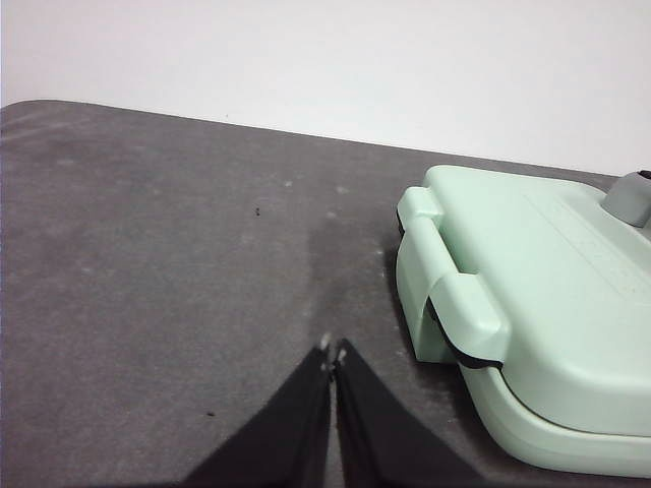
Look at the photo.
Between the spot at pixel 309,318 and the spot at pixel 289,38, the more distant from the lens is the spot at pixel 289,38.
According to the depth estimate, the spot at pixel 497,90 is 69.8 cm from the camera.
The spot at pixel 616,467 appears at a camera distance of 22.6 cm.
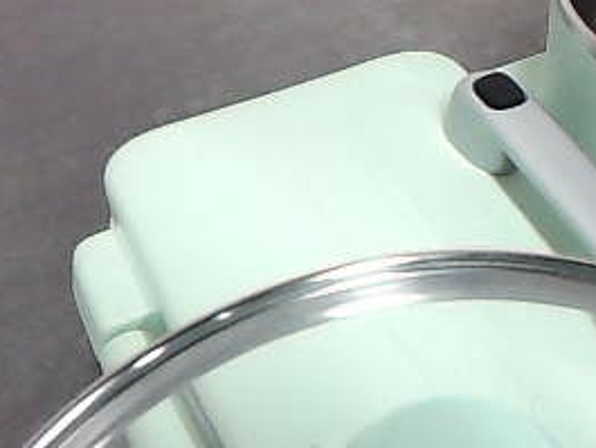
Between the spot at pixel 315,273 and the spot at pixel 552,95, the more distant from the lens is the spot at pixel 552,95.
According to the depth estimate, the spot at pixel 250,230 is 40.1 cm from the camera.
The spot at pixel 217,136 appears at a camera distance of 44.0 cm.
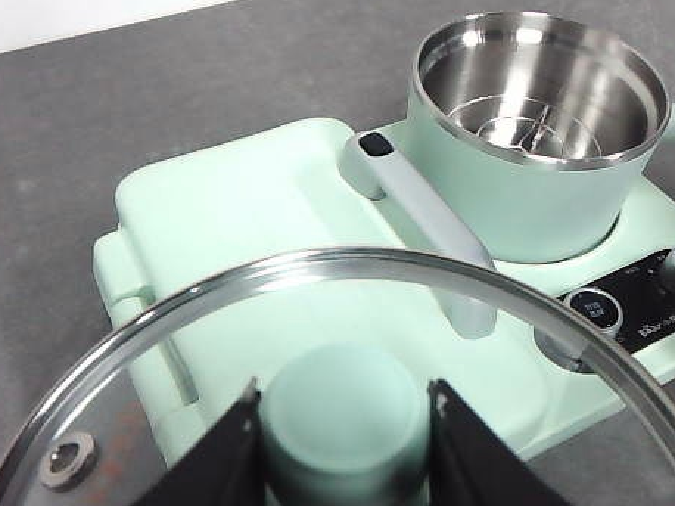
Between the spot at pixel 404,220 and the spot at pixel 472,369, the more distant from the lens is the spot at pixel 404,220.
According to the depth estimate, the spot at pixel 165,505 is 8.3 cm from the camera.
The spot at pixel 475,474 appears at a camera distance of 8.6 cm.
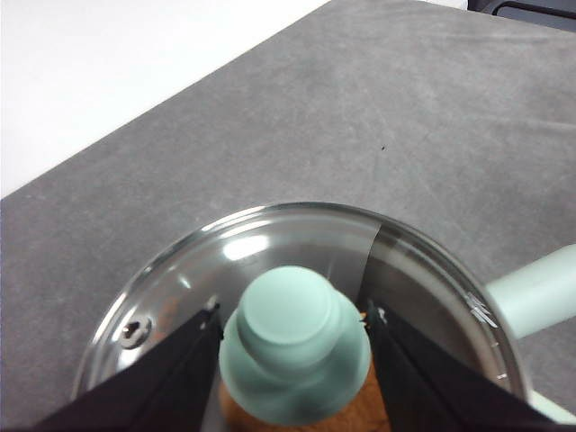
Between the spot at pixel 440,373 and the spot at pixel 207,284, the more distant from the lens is the spot at pixel 207,284.
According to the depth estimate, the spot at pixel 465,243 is 35.5 cm from the camera.
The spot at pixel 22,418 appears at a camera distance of 27.9 cm.
